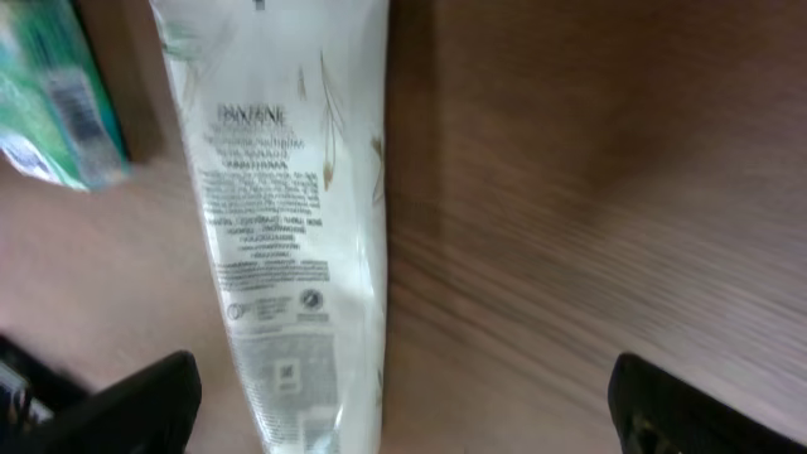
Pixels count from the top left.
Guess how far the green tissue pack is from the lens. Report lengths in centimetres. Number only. 16.5
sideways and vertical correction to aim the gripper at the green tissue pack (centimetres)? left: 13.9 and up: 3.7
